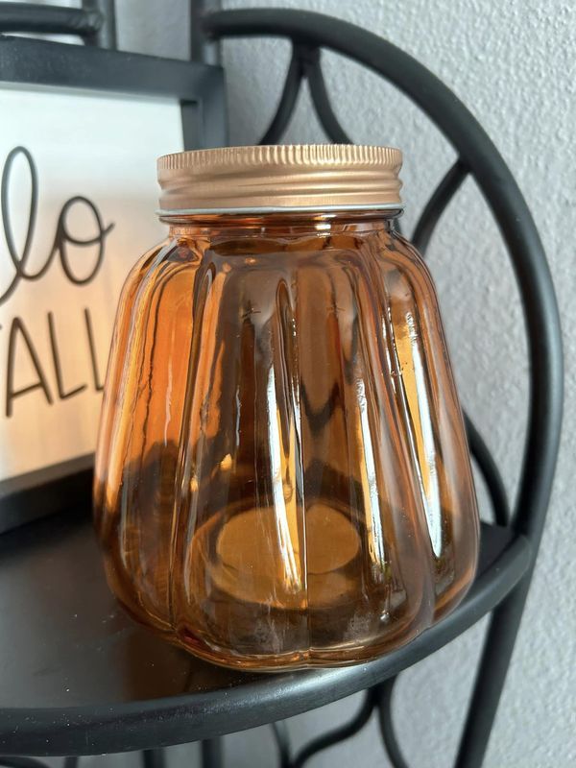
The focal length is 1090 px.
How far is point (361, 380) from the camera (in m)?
0.364
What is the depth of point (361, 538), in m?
0.360
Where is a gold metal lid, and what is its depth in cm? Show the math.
Location: (279, 179)
Edge pixels: (158, 180), (396, 175)
Size in the image = sqrt((396 - 158)**2 + (180 - 175)**2) = 238 px
Physical size ~ 7.7 cm
Distance = focal length * physical size / size in the image = 1090 * 7.7 / 238 = 35.3 cm
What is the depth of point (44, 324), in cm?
45.8
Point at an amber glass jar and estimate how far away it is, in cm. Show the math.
Location: (283, 419)
Edge pixels: (272, 150), (295, 664)
Size in the image = sqrt((295 - 272)**2 + (664 - 150)**2) = 515 px
Physical size ~ 17.2 cm
Distance = focal length * physical size / size in the image = 1090 * 17.2 / 515 = 36.4 cm
